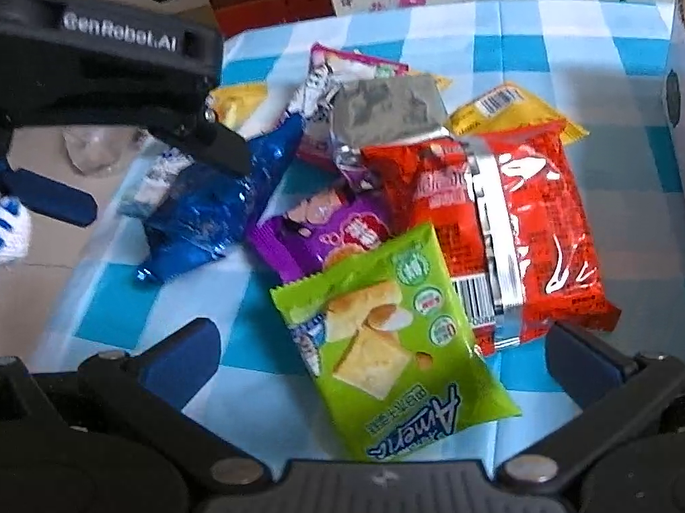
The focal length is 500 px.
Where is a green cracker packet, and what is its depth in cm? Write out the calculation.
Location: (380, 331)
Opposite edges: (318, 389), (467, 318)
Apparent size = √((467 - 318)² + (389 - 318)²) = 165 px
True size ≈ 6.0 cm
Distance from the camera = focal length × true size / apparent size = 500 × 6.0 / 165 = 18.2 cm
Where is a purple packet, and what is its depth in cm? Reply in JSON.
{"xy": [335, 224], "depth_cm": 22.7}
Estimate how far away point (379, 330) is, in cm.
17.7
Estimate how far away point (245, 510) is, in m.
0.05
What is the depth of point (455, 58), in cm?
35.4
